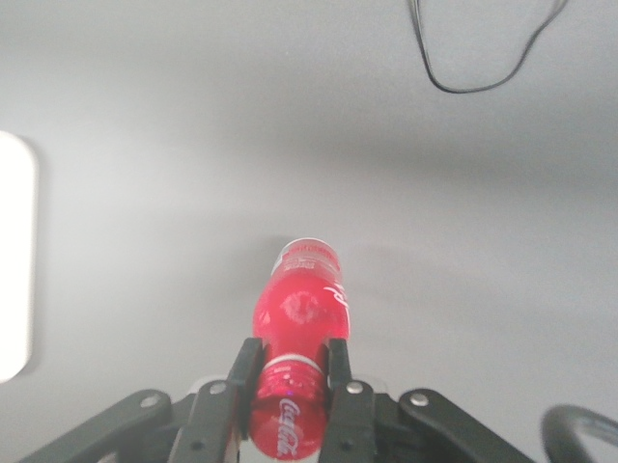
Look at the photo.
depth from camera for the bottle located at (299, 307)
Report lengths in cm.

Along the camera's viewing axis, the bottle located at (299, 307) is 16.3 cm out.

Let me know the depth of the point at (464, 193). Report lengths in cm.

The camera sees the point at (464, 193) at a depth of 37.0 cm.

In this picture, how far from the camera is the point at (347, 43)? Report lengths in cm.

From the viewpoint of this photo, the point at (347, 43) is 35.2 cm away.

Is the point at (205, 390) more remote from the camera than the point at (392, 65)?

No.

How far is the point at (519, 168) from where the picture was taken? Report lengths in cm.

The point at (519, 168) lies at roughly 36.5 cm from the camera.

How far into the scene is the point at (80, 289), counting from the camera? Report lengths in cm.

By my estimate, the point at (80, 289) is 39.3 cm from the camera.

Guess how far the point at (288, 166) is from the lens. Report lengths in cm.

The estimated depth of the point at (288, 166) from the camera is 36.9 cm.

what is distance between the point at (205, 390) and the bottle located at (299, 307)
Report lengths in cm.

The direct distance between the point at (205, 390) and the bottle located at (299, 307) works out to 6.3 cm.

